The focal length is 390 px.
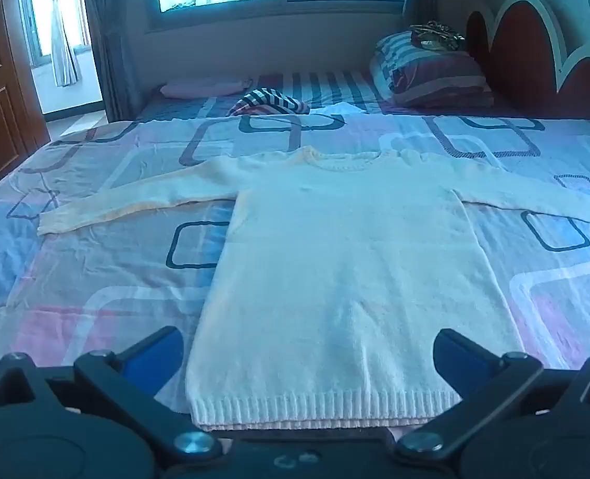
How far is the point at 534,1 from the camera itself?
3.972 feet

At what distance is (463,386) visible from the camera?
0.111 m

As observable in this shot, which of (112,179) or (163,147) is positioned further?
(163,147)

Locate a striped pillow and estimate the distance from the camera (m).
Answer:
(429, 71), 1.576 m

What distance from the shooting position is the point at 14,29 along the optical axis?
1952mm

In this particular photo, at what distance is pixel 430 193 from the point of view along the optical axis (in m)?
0.615

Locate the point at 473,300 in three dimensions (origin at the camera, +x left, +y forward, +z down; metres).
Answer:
(-0.213, 0.426, 0.073)

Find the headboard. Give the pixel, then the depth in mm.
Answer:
[528, 48], 1375 mm

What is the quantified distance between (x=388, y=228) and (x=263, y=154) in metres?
0.316

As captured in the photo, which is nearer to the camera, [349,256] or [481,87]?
[349,256]

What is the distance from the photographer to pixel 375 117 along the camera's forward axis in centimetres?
89.8

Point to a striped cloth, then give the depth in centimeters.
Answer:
(270, 102), 132.8 centimeters

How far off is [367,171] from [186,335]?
0.435 meters

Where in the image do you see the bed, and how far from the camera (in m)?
(59, 282), 0.480 m

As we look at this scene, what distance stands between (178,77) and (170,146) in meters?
1.622

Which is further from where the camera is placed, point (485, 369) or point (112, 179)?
point (112, 179)

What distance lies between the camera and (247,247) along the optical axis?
523mm

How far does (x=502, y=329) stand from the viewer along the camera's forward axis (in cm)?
38.7

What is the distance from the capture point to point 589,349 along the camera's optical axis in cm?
34.8

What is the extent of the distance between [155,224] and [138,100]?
6.432 ft

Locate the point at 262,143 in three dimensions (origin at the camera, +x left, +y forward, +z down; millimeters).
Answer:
(70, 806, -202)
